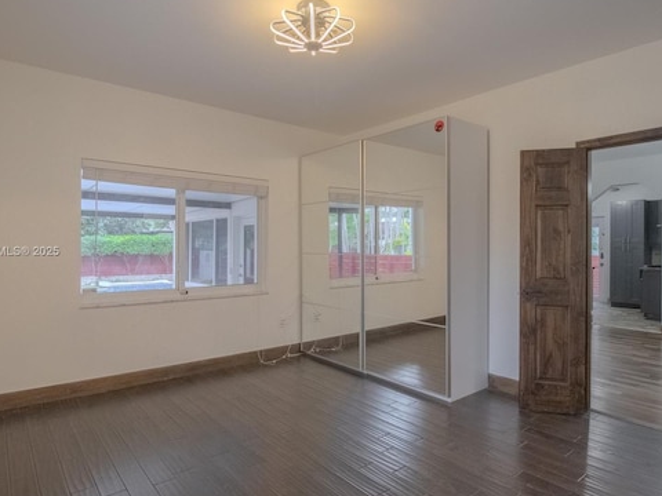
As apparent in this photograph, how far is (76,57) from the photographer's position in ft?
11.0

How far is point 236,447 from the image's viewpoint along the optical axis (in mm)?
2855

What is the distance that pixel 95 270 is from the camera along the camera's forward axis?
12.9ft

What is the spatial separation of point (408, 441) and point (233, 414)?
146 cm

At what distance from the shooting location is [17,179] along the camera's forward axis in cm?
348

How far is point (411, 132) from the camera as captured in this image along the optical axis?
13.5 ft

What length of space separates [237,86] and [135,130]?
3.70ft

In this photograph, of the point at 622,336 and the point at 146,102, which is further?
the point at 622,336

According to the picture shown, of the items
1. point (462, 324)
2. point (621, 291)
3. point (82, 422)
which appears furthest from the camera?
point (621, 291)

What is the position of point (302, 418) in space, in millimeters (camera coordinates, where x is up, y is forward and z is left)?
(-1396, 3345, 234)

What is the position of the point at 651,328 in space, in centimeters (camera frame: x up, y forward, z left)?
(-133, 685, -528)

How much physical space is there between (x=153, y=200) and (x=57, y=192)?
0.88 metres

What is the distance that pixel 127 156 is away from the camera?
4.04 m

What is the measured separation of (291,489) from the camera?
7.70 feet

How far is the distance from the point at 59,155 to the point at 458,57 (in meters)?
3.58

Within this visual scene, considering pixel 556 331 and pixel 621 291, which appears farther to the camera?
pixel 621 291

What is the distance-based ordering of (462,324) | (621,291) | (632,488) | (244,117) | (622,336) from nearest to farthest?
(632,488) → (462,324) → (244,117) → (622,336) → (621,291)

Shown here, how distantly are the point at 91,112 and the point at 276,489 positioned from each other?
3.62 meters

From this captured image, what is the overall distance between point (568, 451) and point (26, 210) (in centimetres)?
465

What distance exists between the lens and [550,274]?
3.56 metres

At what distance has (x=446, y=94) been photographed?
13.9ft

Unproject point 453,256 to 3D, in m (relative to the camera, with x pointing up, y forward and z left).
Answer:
(-0.08, 3.71, -1.10)
